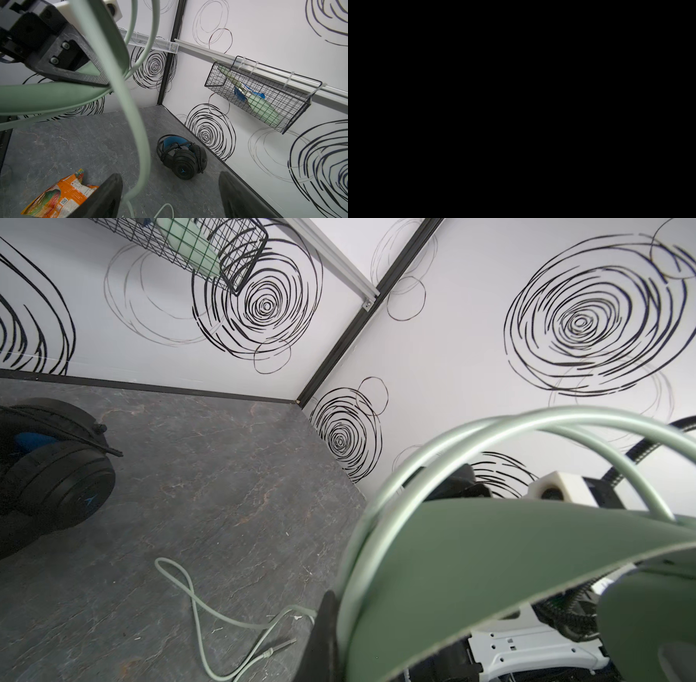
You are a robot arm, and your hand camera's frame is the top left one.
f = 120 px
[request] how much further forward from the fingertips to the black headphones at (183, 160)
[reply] 24.3 cm
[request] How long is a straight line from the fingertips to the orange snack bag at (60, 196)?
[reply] 35.6 cm
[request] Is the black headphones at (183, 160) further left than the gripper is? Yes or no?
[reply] no
